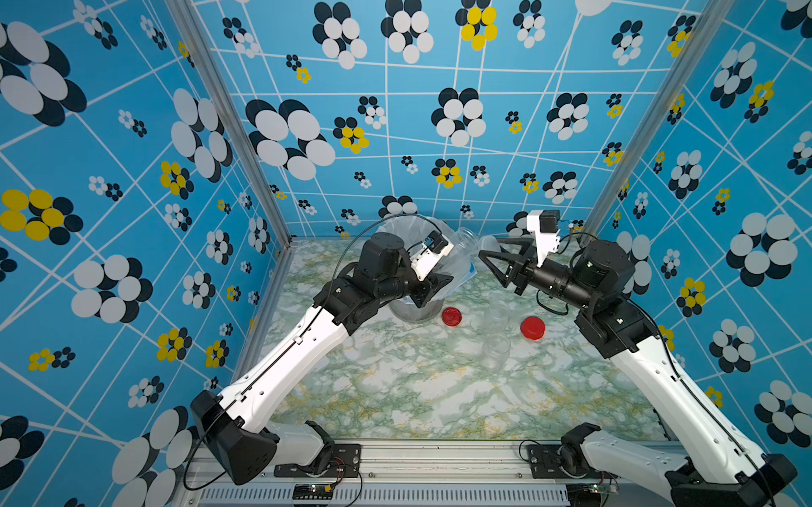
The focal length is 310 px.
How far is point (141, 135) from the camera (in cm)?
62.0
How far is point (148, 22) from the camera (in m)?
0.63
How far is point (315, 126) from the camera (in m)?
0.92
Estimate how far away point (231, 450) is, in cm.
36.9
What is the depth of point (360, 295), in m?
0.49
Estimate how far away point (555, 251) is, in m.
0.53
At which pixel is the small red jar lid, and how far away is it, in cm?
(451, 317), 101.1 cm
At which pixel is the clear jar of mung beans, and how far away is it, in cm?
(499, 323), 100.9 cm
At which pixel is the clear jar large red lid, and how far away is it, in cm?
(494, 358), 92.8 cm
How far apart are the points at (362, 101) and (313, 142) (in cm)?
20.7
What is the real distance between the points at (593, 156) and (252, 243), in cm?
115.4
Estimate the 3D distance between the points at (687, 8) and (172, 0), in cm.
114.7
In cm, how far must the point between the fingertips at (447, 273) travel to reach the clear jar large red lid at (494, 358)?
39.6
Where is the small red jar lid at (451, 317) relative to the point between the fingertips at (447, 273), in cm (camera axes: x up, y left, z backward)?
-14.9, -4.9, -33.6
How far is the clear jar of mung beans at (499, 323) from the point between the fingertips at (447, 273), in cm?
42.5
